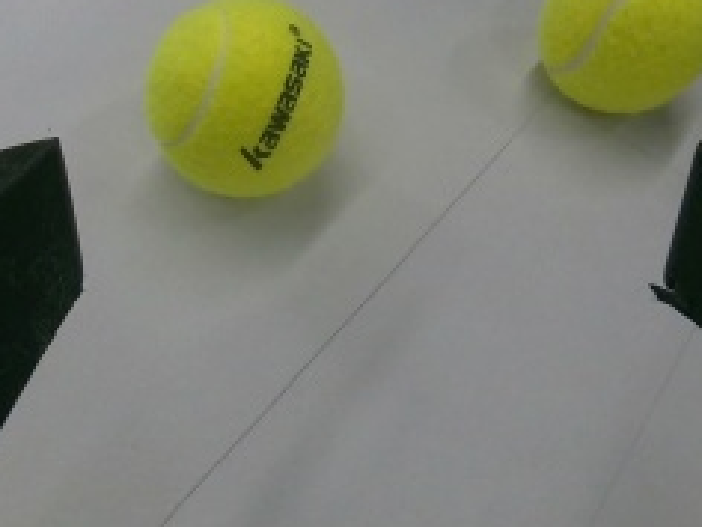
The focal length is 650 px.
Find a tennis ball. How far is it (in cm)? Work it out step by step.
Position in the image: (242, 87)
Edges: (147, 95), (340, 95)
Span in pixels = 340 - 147 = 193 px
Actual span: about 6.0 cm
Depth = focal length * actual span / span in pixels = 650 * 6.0 / 193 = 20.2 cm
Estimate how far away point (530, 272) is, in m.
0.228
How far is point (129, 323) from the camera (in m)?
0.205
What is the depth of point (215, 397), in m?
0.194
